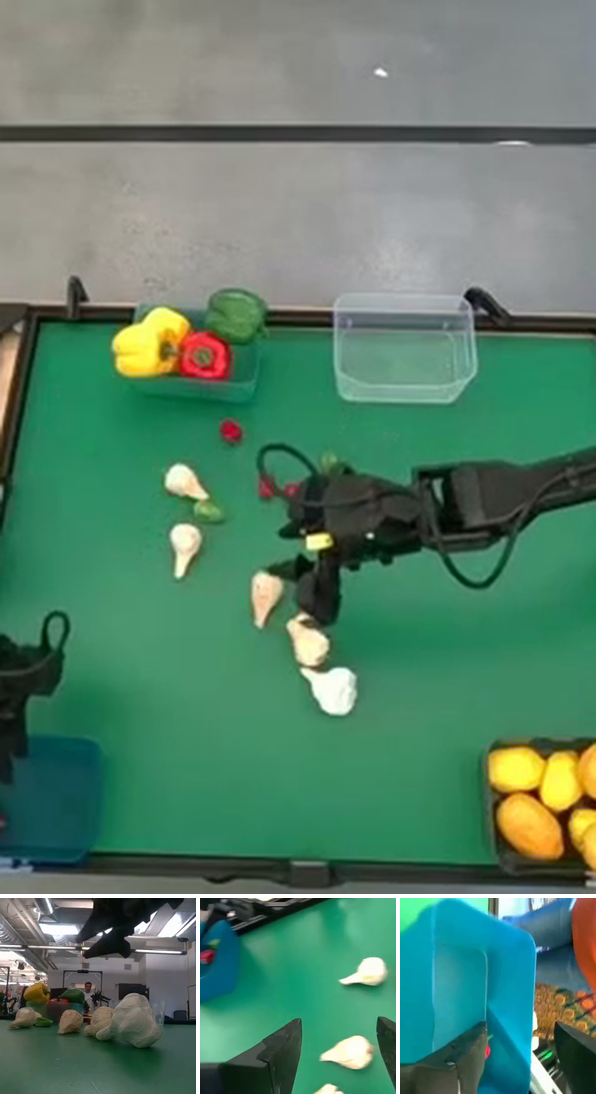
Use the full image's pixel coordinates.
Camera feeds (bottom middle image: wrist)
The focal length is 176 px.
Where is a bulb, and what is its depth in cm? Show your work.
Location: (351, 1052)
Endpoints: (343, 1066), (352, 1036)
Size in pixels = √((352 - 343)² + (1066 - 1036)²) = 31 px
Actual size ≈ 3.8 cm
Depth = focal length · actual size / size in pixels = 176 · 3.8 / 31 = 21.6 cm
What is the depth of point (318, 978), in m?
0.32
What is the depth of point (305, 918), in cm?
41.6
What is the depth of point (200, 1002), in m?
0.37
